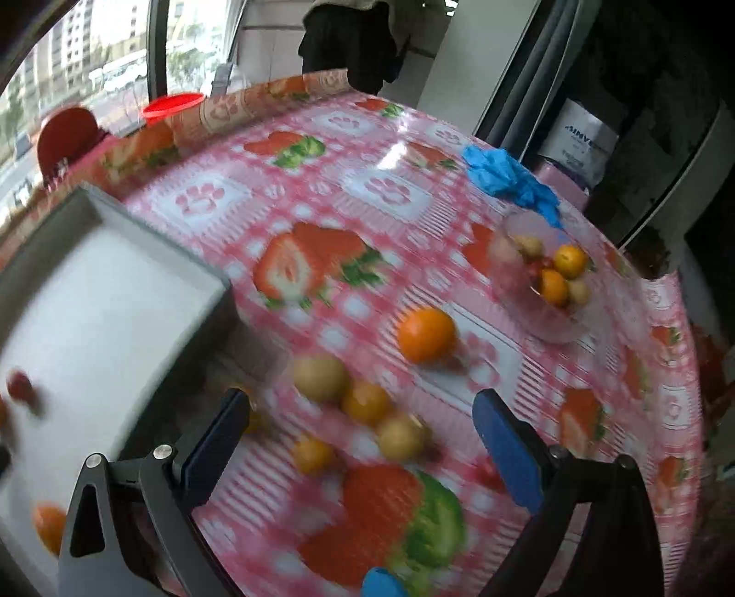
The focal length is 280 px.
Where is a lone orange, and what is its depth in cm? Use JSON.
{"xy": [427, 334], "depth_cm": 14.5}
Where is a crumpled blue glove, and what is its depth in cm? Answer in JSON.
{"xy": [506, 177], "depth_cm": 29.8}
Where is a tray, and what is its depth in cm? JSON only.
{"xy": [152, 239], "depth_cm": 13.5}
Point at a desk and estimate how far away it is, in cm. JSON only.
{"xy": [349, 193], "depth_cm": 23.6}
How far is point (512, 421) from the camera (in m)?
0.082
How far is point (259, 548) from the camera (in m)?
0.095
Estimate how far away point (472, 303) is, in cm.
20.2
